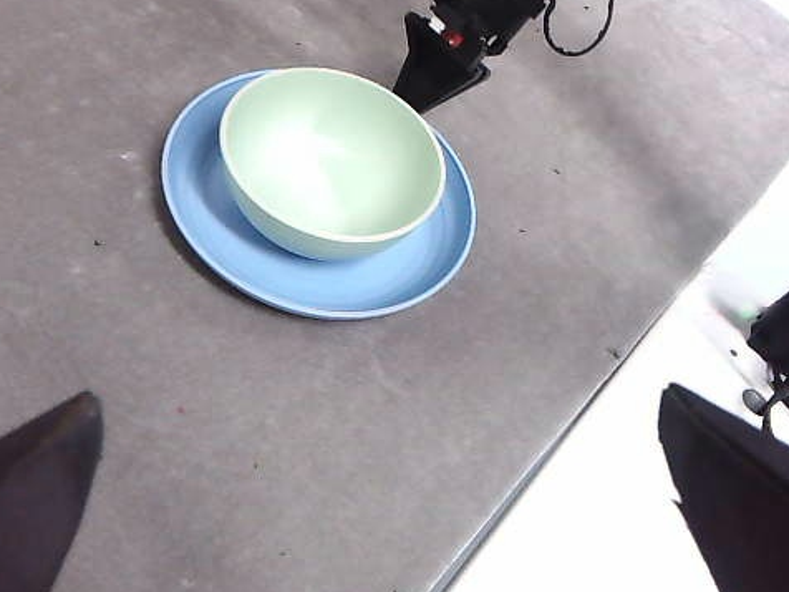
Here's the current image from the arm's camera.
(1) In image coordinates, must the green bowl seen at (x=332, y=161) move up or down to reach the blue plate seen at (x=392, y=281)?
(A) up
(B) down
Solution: B
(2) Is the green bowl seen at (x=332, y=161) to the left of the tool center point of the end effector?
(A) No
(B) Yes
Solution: B
